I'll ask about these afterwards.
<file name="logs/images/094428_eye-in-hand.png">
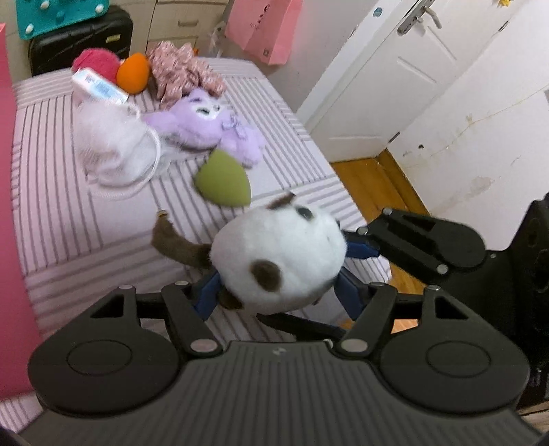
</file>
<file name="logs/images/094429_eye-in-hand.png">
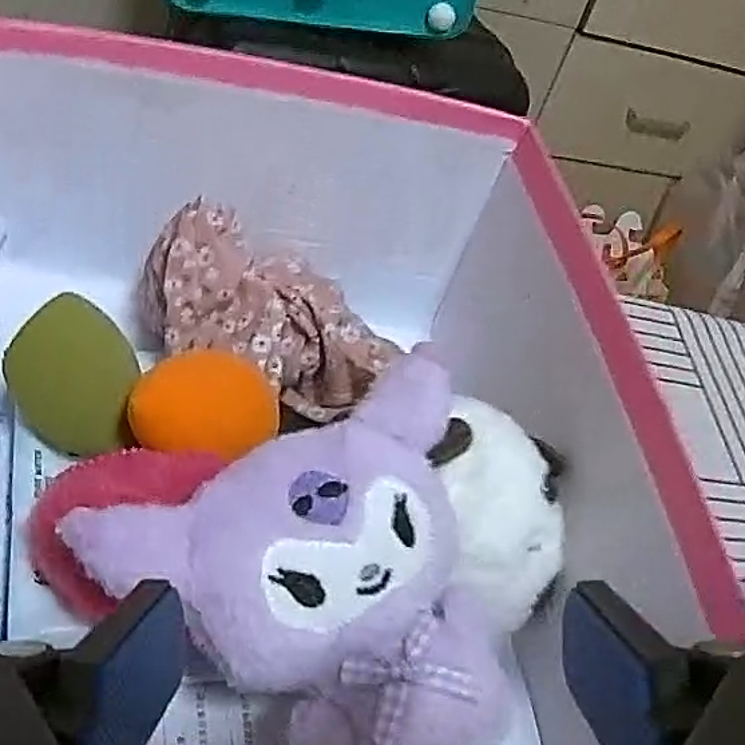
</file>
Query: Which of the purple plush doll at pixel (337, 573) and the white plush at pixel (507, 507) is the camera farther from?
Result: The white plush.
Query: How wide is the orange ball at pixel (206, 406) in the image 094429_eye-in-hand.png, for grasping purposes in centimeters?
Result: About 4.3 cm.
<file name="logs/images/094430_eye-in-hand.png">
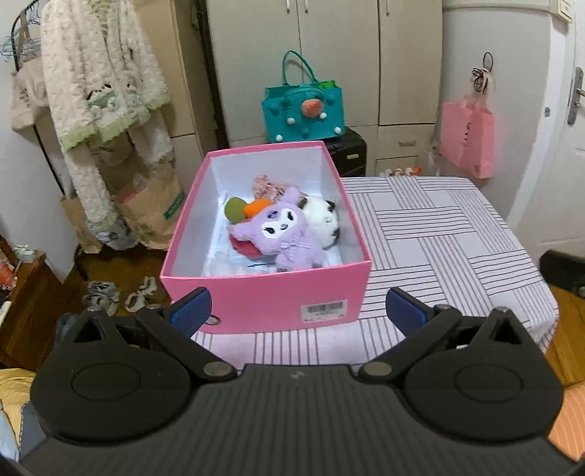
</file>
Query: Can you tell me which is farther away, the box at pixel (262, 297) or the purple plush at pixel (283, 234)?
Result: The purple plush.
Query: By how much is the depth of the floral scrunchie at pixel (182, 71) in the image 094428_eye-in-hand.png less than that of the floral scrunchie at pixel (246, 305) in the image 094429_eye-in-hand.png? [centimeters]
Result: 8.8 cm.
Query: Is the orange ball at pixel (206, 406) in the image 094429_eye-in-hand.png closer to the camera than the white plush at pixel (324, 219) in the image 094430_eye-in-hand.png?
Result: Yep.
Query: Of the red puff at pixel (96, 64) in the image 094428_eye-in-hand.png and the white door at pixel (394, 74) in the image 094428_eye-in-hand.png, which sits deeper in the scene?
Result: The white door.
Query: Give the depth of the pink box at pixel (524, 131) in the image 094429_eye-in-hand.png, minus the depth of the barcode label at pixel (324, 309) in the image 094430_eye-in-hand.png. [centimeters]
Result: 7.5 cm.
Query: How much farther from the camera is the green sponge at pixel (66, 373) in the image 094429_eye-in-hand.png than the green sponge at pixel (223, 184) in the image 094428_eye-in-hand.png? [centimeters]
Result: 8.1 cm.
